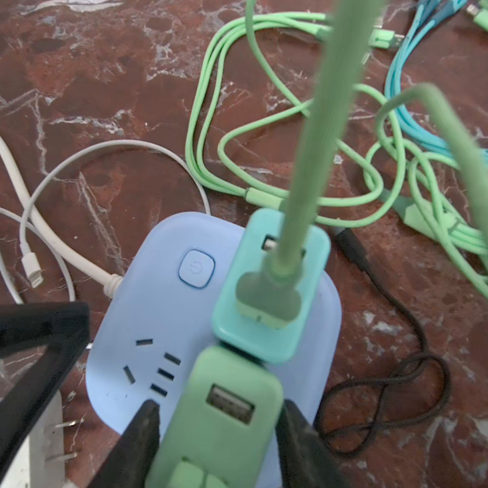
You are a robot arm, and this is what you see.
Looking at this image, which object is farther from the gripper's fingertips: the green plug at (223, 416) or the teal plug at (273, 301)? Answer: The teal plug
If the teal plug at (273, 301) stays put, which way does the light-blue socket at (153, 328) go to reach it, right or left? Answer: Right
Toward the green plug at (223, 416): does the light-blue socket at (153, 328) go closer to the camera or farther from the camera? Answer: Closer
